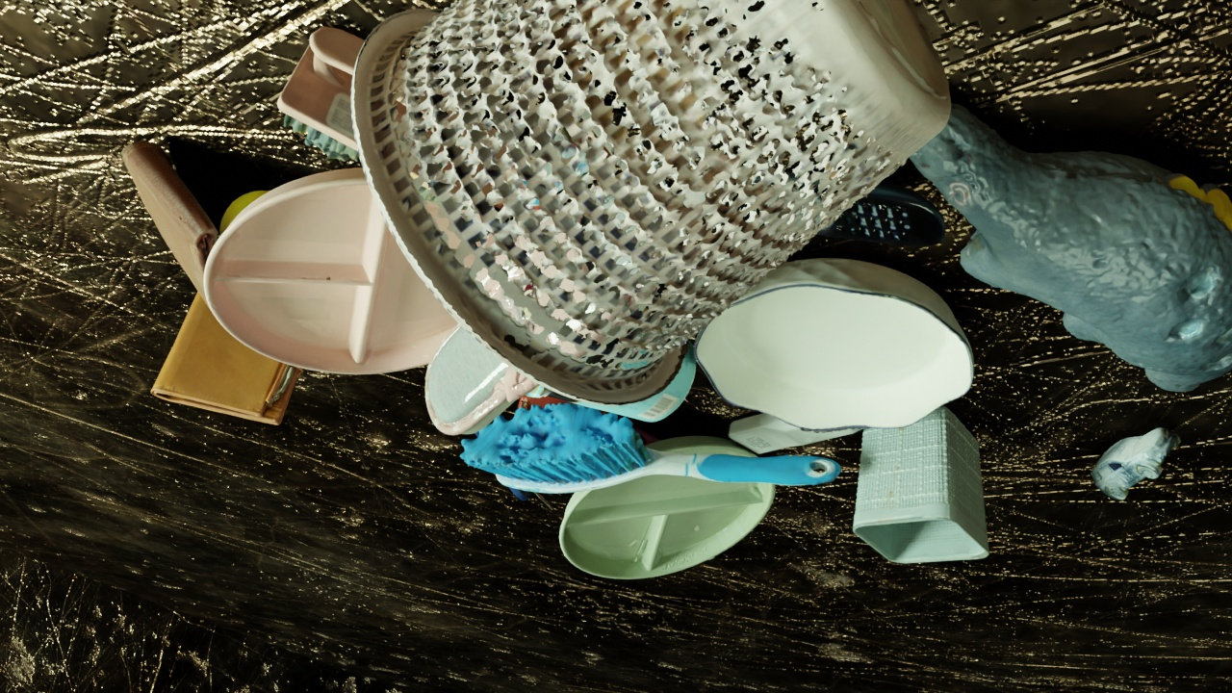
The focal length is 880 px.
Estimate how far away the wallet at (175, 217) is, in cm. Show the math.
Endpoints: (123, 148), (203, 273)
Physical span ~ 11.2 cm
Apparent span = sqrt((203 - 123)**2 + (273 - 148)**2) = 148 px
Depth = focal length * physical span / apparent span = 880 * 11.2 / 148 = 66.6 cm
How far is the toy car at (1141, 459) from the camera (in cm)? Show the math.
Endpoints: (1097, 486), (1175, 434)
Physical span ~ 8.0 cm
Apparent span = sqrt((1175 - 1097)**2 + (486 - 434)**2) = 94 px
Depth = focal length * physical span / apparent span = 880 * 8.0 / 94 = 74.9 cm
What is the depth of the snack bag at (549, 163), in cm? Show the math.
Endpoints: (502, 158), (604, 158)
Physical span ~ 6.7 cm
Apparent span = 604 - 502 = 102 px
Depth = focal length * physical span / apparent span = 880 * 6.7 / 102 = 57.8 cm
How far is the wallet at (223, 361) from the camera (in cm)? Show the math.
Endpoints: (174, 339), (291, 395)
Physical span ~ 11.0 cm
Apparent span = sqrt((291 - 174)**2 + (395 - 339)**2) = 130 px
Depth = focal length * physical span / apparent span = 880 * 11.0 / 130 = 74.5 cm
